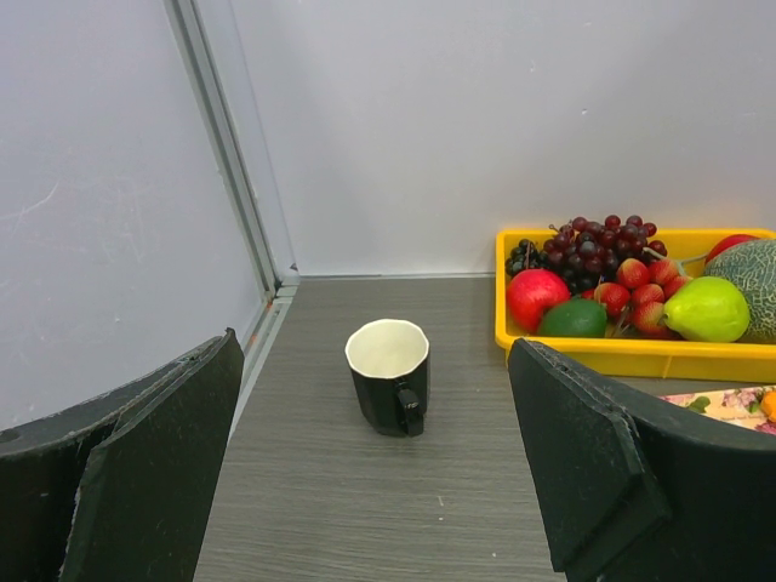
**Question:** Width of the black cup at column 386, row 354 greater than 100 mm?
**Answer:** No.

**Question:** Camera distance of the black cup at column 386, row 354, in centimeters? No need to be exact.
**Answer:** Roughly 51 cm from the viewpoint.

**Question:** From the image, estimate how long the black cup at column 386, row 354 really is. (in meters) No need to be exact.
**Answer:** 0.12 m.

